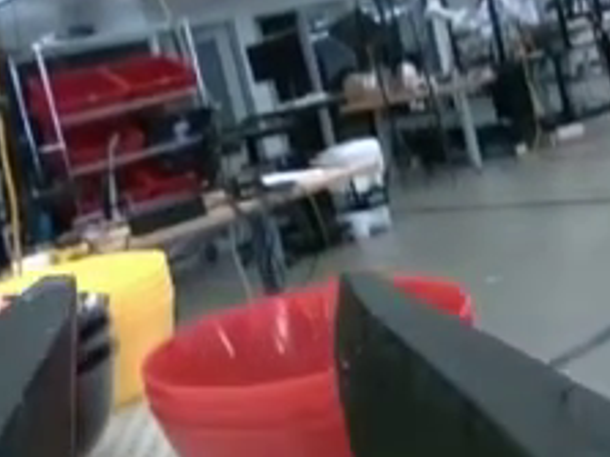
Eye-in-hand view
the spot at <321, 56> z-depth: 567 centimeters
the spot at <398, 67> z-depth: 589 centimeters
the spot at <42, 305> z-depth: 9 centimeters
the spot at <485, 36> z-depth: 604 centimeters
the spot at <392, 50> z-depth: 587 centimeters
